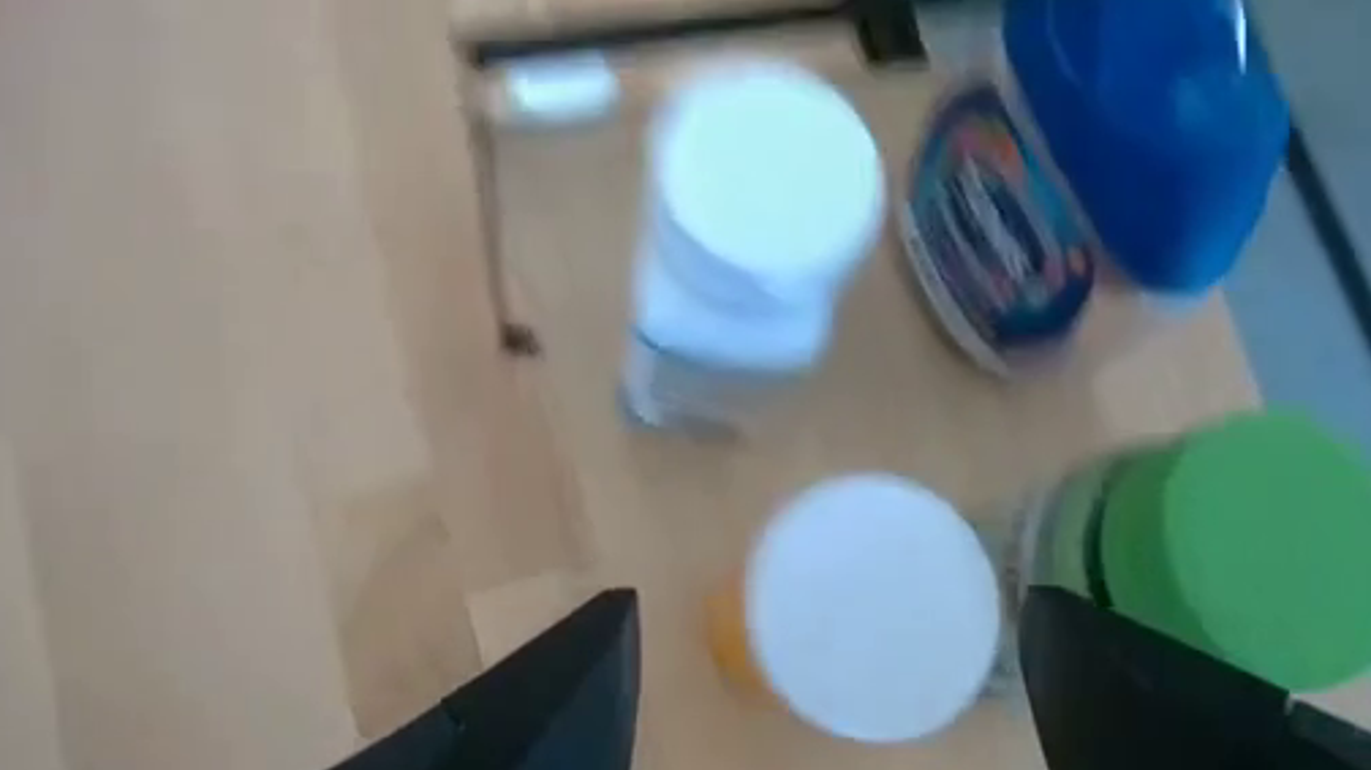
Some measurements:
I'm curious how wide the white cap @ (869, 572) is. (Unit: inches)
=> 1.7 inches
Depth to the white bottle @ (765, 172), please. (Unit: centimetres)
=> 14.0 centimetres
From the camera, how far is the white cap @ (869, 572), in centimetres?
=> 14.7 centimetres
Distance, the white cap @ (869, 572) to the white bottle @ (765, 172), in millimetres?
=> 67 millimetres
